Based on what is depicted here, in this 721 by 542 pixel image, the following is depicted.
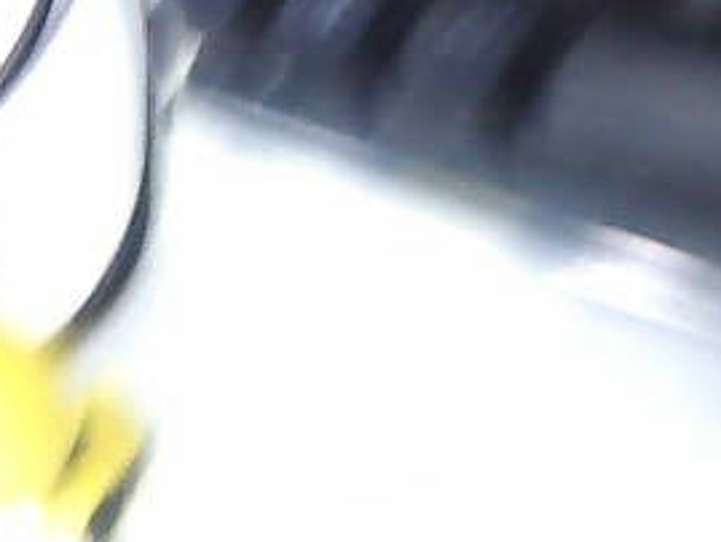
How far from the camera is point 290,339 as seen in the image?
19.3 centimetres

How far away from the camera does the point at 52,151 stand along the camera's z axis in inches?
9.30

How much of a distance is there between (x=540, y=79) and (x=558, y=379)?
0.043 m

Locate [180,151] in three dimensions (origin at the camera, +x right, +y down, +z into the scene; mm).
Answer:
(-32, -21, 221)

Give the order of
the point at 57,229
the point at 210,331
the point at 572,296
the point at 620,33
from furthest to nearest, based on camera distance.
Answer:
1. the point at 57,229
2. the point at 210,331
3. the point at 572,296
4. the point at 620,33

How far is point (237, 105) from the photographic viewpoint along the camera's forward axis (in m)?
0.196

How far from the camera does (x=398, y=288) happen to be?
0.188m

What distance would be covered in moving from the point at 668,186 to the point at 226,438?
0.081m

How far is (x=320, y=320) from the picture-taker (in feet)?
0.630

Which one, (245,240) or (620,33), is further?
(245,240)

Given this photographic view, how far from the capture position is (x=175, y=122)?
0.224 m

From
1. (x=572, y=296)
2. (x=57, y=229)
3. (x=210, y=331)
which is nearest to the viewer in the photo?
(x=572, y=296)

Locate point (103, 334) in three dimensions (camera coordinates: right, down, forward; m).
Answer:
(-0.045, 0.011, 0.211)

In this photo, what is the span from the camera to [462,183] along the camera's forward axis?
17.0cm

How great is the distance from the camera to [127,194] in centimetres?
22.2

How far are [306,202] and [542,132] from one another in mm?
57

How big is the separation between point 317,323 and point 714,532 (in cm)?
6.9

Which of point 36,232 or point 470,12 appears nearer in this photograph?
point 470,12

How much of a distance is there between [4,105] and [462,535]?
13.7 cm

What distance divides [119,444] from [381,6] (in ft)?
0.250

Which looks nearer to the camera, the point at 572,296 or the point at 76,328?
the point at 572,296

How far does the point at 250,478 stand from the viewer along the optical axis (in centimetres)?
18.6

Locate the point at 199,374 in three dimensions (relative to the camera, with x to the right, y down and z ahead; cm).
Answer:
(-2.6, 1.7, 19.8)
